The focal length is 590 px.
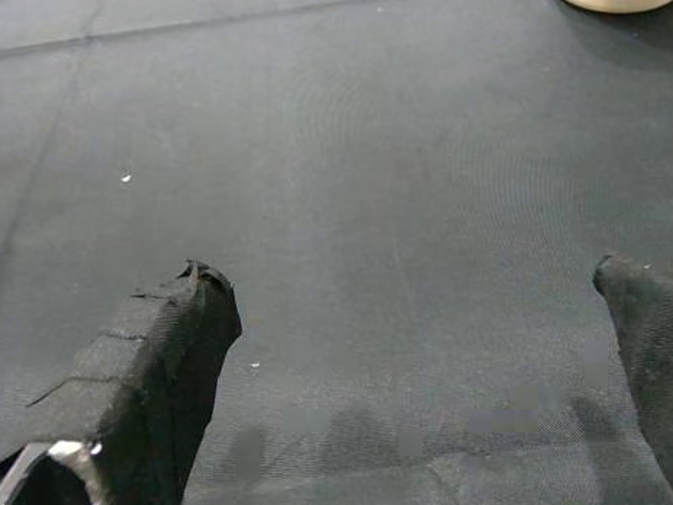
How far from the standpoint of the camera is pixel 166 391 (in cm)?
7.7

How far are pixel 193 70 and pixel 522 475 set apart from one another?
216mm

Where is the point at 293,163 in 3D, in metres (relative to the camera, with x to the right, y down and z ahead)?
(-0.015, -0.033, 0.216)

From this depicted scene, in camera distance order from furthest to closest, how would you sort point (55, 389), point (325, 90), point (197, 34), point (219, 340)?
point (197, 34) > point (325, 90) > point (219, 340) > point (55, 389)

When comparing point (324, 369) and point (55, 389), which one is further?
point (324, 369)

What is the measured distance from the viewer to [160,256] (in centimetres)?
19.9

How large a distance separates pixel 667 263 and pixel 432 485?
0.091 m

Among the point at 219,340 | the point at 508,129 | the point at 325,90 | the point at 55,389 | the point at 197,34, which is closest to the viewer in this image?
the point at 55,389

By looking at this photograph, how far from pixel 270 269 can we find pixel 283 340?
2.7cm

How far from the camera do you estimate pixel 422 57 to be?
0.795 ft

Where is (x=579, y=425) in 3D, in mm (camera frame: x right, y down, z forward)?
(58, 41, 138)

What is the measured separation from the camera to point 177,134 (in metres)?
0.239

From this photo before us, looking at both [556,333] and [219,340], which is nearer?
[219,340]

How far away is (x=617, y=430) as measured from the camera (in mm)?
135

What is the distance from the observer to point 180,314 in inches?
3.29

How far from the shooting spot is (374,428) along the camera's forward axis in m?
0.148

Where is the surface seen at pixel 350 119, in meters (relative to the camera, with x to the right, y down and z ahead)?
(0.006, -0.051, 0.226)

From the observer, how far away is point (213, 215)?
20.6cm

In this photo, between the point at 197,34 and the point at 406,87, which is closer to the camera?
the point at 406,87

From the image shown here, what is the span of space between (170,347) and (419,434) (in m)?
0.084

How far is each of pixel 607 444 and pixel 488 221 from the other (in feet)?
0.246

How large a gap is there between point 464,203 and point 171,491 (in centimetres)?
13.5

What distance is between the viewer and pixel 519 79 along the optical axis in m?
0.223
